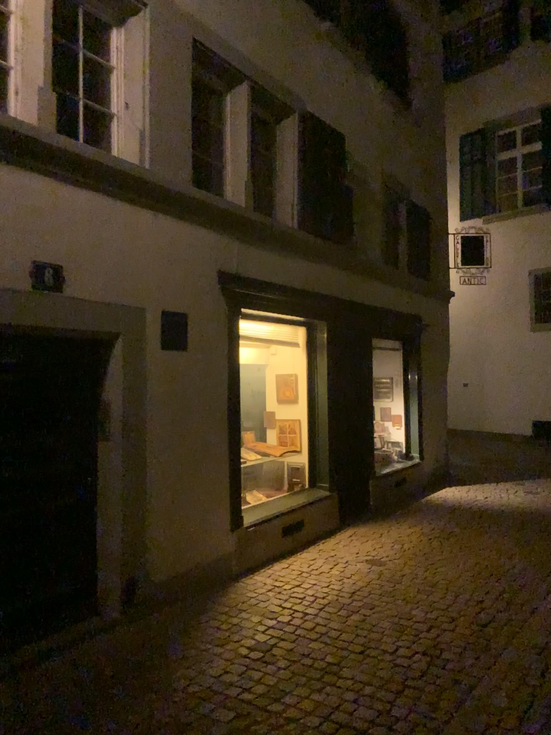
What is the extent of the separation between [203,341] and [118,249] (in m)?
1.07

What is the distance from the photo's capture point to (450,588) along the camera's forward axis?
15.3 ft

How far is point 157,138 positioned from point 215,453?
7.83 ft

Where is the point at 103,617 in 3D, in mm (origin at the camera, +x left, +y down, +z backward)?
(1096, 1652, -3947)

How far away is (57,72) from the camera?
12.0 feet

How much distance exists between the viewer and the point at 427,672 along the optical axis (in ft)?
11.2

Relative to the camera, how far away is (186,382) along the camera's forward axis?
15.2 ft

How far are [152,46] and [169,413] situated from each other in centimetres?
261

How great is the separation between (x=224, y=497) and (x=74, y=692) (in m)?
1.92

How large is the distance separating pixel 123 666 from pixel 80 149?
3.00m

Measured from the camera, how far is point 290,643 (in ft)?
12.2

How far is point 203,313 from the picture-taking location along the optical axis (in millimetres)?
4789

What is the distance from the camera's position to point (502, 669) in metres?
3.48

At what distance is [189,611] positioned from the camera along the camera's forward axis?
415 cm

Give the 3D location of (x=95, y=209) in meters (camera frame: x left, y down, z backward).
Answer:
(1.13, -0.94, -3.87)

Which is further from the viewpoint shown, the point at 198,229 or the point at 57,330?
the point at 198,229

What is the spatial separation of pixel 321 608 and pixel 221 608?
0.69 metres

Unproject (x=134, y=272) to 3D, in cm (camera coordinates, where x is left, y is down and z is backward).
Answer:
(94, -59, -416)

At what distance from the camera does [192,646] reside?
3.67 metres

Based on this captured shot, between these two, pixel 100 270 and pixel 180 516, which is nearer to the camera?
pixel 100 270
